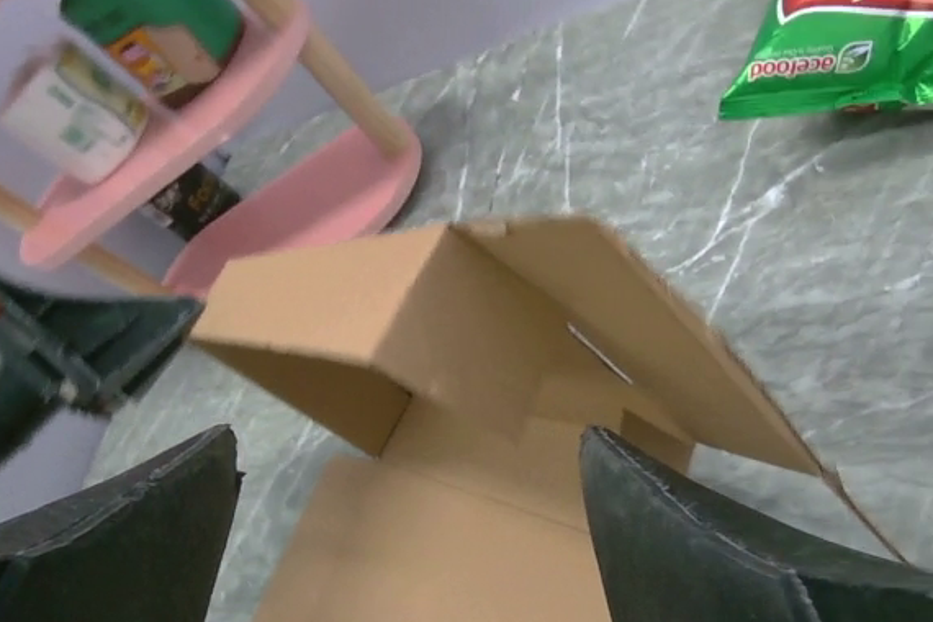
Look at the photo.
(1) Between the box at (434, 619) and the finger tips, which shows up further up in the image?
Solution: The finger tips are further up in the image.
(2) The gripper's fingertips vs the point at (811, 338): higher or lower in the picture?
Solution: The gripper's fingertips are lower in the picture.
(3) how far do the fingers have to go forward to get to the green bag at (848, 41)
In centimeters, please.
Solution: About 27.8 centimeters, forward only.
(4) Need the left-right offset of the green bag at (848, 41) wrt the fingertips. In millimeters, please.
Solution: Close to 232 millimeters right.
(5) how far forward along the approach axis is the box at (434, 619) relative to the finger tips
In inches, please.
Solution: 2.3 inches from the fingertips.
